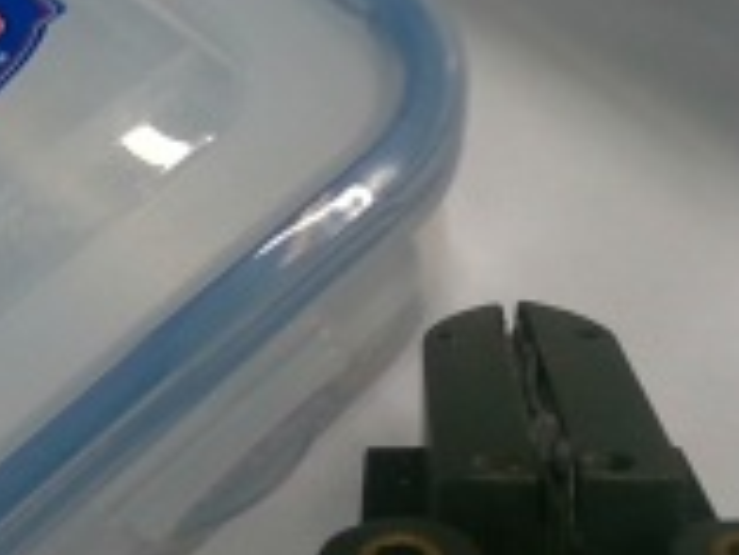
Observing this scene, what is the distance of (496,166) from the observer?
16.3 cm

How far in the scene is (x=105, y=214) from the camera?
0.151m

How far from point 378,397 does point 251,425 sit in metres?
0.018

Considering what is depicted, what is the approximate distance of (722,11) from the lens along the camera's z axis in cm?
16.9

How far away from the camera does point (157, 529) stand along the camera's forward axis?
14.4 centimetres

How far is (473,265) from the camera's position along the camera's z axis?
0.156 m

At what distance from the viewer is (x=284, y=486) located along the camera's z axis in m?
0.141

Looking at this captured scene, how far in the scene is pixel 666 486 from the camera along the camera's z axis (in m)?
0.077

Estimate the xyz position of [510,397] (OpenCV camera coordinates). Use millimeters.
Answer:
(13, 11, 90)

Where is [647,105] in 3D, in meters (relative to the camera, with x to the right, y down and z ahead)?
(0.045, -0.027, 0.164)

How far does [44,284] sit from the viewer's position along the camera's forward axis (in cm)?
14.6

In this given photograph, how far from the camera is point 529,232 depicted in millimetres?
157

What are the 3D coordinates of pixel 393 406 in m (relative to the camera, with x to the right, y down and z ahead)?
(0.004, 0.018, 0.142)
